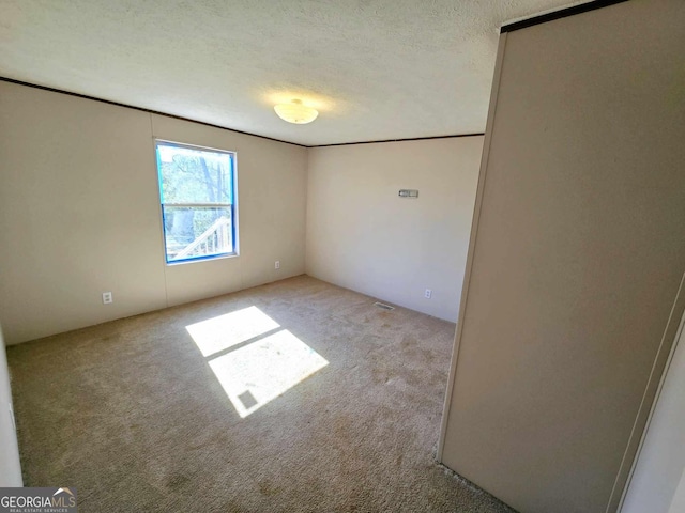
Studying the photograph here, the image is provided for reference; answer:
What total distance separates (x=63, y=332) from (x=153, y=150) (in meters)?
2.08

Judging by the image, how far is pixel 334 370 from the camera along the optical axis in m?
2.39

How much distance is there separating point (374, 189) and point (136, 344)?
332cm

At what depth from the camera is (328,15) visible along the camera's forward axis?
119 cm

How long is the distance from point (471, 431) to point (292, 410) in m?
1.15

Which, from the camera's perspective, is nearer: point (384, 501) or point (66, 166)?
point (384, 501)

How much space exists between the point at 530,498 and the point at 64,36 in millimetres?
3395

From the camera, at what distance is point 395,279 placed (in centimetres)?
395

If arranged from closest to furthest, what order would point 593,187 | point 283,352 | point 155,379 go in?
1. point 593,187
2. point 155,379
3. point 283,352

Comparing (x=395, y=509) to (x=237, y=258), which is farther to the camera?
(x=237, y=258)

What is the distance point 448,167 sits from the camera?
10.7 ft

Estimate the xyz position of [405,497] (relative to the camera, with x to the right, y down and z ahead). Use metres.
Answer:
(0.32, 1.25, 1.41)

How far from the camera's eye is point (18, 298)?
247 centimetres

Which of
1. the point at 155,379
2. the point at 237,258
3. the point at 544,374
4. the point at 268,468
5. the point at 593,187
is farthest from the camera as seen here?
the point at 237,258

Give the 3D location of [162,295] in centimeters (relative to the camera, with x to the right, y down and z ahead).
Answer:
(-223, 48, 338)

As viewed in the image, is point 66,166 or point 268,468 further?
point 66,166

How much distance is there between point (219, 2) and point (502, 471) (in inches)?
101

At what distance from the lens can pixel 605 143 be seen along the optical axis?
1002 mm

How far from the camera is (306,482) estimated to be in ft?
4.77

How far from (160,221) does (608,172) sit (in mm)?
3820

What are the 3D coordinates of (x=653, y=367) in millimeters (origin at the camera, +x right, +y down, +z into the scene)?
(1142, 407, 1002)

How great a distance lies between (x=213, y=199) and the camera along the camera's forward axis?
3695 millimetres

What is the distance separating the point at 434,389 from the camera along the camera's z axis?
222cm
